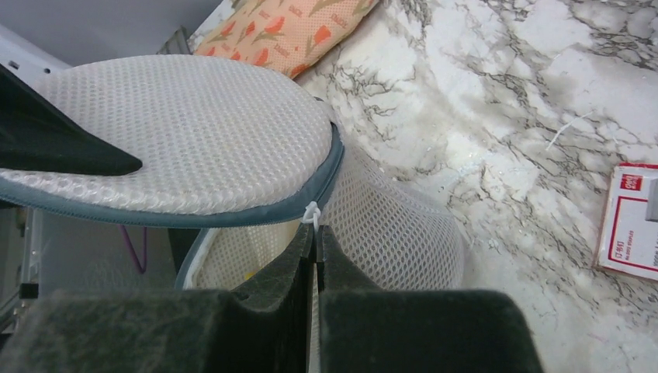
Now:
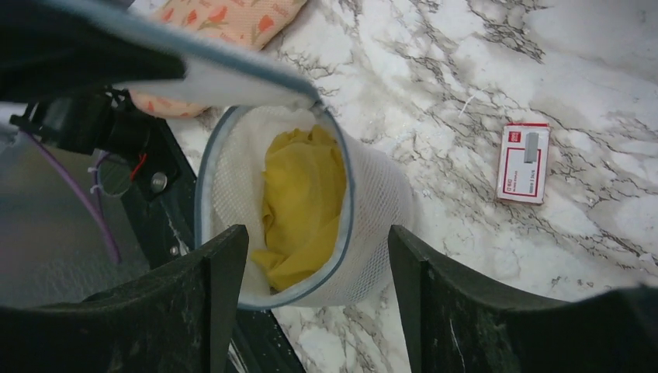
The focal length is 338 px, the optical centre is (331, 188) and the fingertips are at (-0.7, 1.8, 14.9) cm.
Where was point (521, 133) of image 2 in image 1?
[642, 178]
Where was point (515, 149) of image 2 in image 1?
[632, 200]
